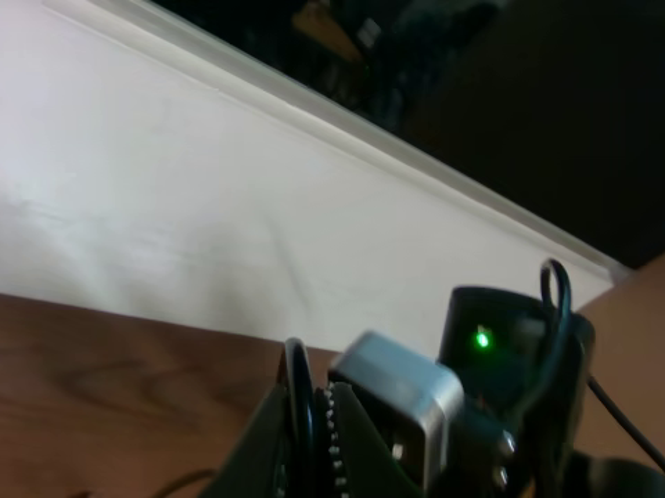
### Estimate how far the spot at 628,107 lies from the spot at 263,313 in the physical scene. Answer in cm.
70.5 cm

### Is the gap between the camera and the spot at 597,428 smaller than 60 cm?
no

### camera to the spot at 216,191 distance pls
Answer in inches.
19.5 in

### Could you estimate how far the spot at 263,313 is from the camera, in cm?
68.1 cm

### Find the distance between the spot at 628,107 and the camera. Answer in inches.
30.9 in

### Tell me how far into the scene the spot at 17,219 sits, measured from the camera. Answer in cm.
45.0 cm

